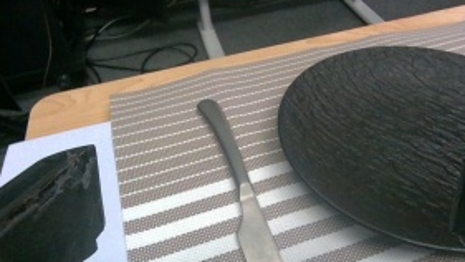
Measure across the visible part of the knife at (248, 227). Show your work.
True size ≈ 2.0 cm
Edges: (237, 232), (266, 220)
Size in pixels = √((266 − 237)² + (232 − 220)²) = 31 px
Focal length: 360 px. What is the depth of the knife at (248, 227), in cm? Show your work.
Distance = focal length × true size / size in pixels = 360 × 2.0 / 31 = 23.2 cm
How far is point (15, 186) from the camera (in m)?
0.07
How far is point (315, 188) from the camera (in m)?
0.22
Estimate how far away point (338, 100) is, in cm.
29.9
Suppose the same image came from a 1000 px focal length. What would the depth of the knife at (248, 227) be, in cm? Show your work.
Distance = focal length × true size / size in pixels = 1000 × 2.0 / 31 = 64.5 cm
